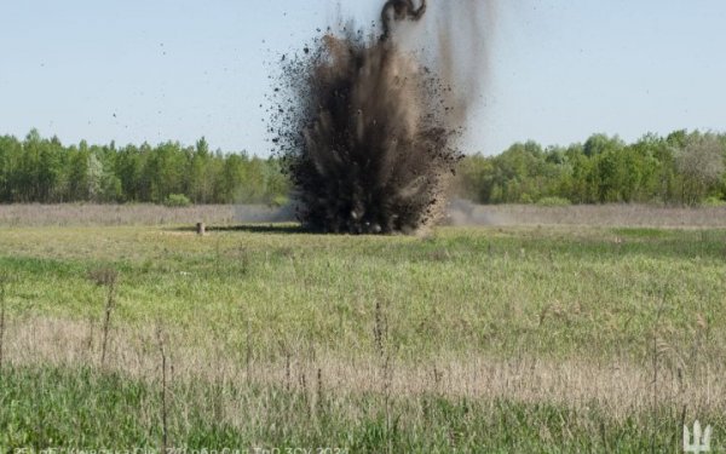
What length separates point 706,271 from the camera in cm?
2948

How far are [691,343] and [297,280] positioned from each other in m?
11.4

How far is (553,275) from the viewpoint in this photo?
28453 mm

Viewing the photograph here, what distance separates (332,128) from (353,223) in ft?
14.0

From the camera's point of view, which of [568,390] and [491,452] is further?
[568,390]

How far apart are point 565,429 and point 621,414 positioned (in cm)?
90

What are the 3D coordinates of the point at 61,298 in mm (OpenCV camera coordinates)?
(-6883, 1628, 23375)

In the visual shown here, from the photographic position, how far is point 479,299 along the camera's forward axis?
2442 cm

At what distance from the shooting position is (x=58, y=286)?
25000 mm

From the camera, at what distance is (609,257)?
3294 cm

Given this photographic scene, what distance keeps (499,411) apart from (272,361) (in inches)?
233

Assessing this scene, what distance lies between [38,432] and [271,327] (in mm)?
11664

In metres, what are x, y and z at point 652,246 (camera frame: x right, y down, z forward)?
(10.56, 0.71, 37.34)

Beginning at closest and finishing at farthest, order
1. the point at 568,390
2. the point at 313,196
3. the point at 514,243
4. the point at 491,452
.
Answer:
the point at 491,452, the point at 568,390, the point at 514,243, the point at 313,196

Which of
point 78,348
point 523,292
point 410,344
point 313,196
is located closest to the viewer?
point 78,348

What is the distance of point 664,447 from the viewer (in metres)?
9.34

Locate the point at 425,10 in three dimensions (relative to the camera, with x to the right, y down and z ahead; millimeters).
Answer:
(2762, -9598, 45438)

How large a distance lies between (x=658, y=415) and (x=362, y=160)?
34.4 m

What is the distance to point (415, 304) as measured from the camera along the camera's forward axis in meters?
23.7

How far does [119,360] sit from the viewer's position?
13.7 metres

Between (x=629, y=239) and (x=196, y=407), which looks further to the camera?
(x=629, y=239)

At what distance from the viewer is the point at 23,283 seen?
2531 cm

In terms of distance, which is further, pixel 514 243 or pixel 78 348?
pixel 514 243
